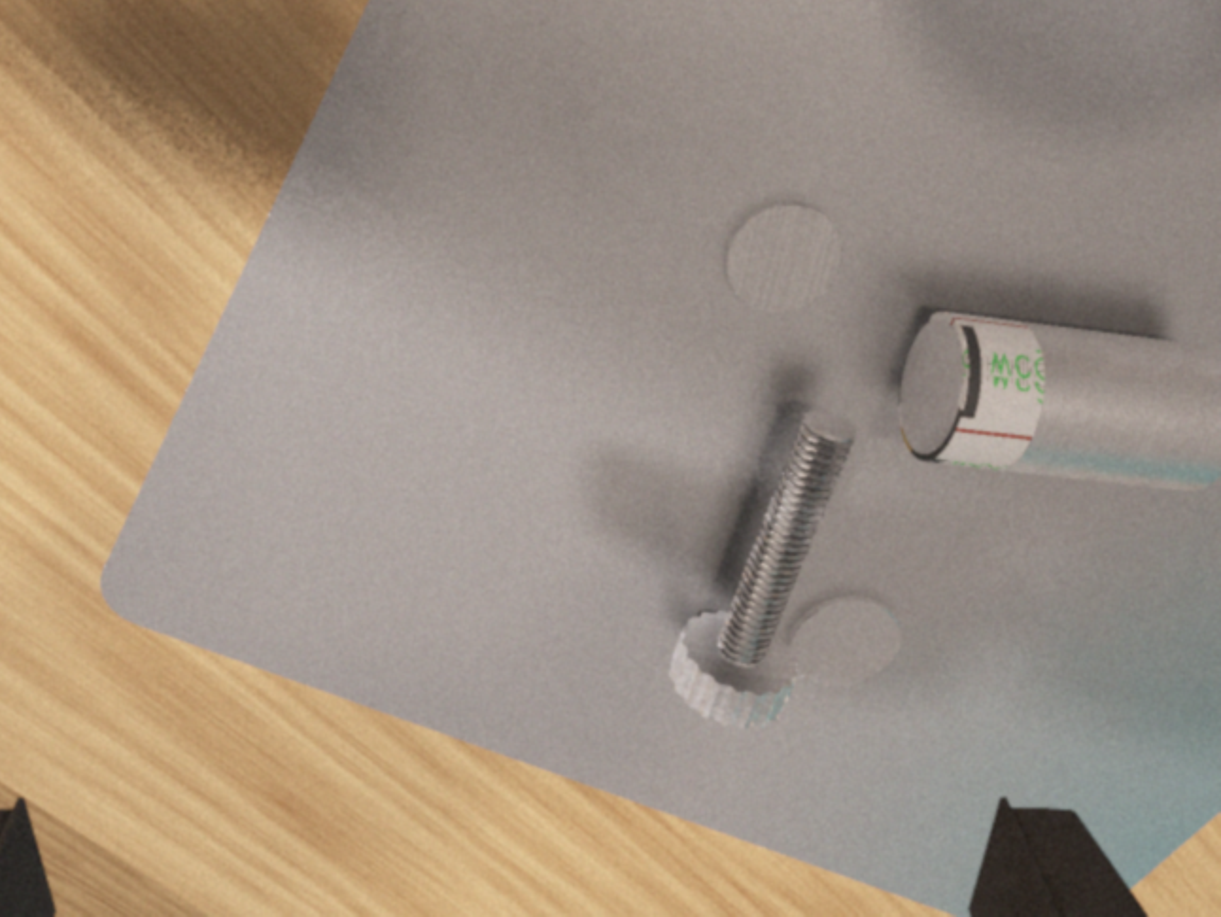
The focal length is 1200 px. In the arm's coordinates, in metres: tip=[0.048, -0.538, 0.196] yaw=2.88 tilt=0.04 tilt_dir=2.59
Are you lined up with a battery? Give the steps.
Battery: pixel (1063, 401)
Where the gripper would land: (495, 346)
Gap right in the picture ≈ 0.093 m
Gap up in the picture ≈ 0.002 m
Picture right, in the arm's axes = (cos(yaw), sin(yaw)) = (cos(2.88), sin(2.88)) = (-0.966, 0.259)
Picture up, in the arm's axes = (-sin(yaw), cos(yaw)) = (-0.259, -0.966)
Move = gap right · picture right + gap up · picture up = 0.093 · (-0.966, 0.259) + 0.002 · (-0.259, -0.966) = (-0.090, 0.022) m
Goal = tip + move = (0.048, -0.538) + (-0.090, 0.022) = (-0.042, -0.516) m
Length of the move = √((-0.090)² + 0.022²) = 0.093 m
Lined up (within 0.02 m)? 0.093 ≥ 0.02, so no
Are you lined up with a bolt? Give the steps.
Bolt: pixel (739, 645)
Where the gripper would land: (495, 346)
Gap right in the picture ≈ 0.046 m
Gap up in the picture ≈ -0.057 m
Picture right, in the arm's axes = (cos(yaw), sin(yaw)) = (cos(2.88), sin(2.88)) = (-0.966, 0.259)
Picture up, in the arm's axes = (-sin(yaw), cos(yaw)) = (-0.259, -0.966)
Move = gap right · picture right + gap up · picture up = 0.046 · (-0.966, 0.259) + (-0.057) · (-0.259, -0.966) = (-0.030, 0.067) m
Goal = tip + move = (0.048, -0.538) + (-0.030, 0.067) = (0.018, -0.471) m
Length of the move = √((-0.030)² + 0.067²) = 0.073 m
Lined up (within 0.02 m)? 0.073 ≥ 0.02, so no
